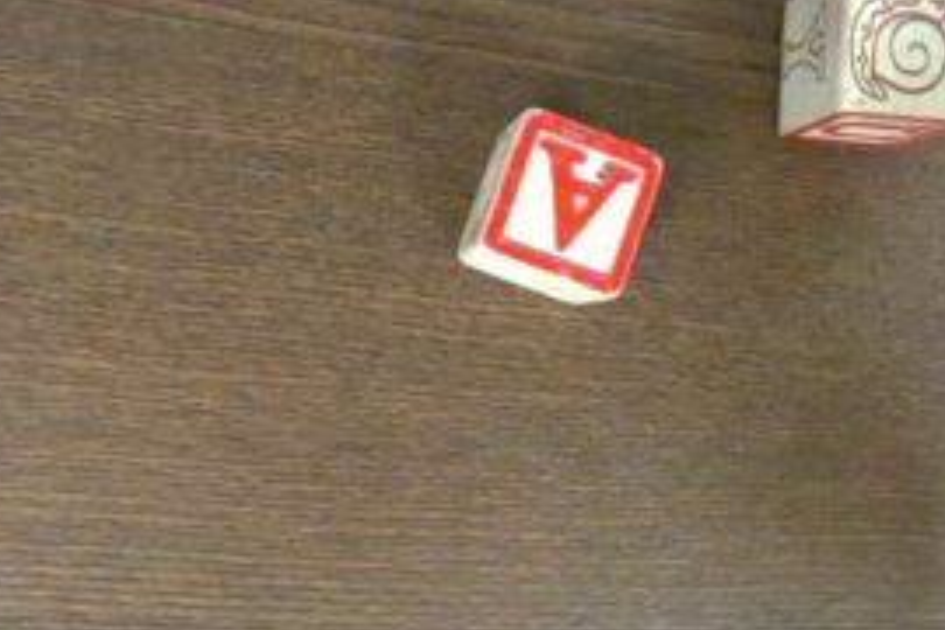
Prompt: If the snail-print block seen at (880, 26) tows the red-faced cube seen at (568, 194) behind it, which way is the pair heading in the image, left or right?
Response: right

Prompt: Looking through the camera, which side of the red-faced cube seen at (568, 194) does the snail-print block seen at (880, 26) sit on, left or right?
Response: right

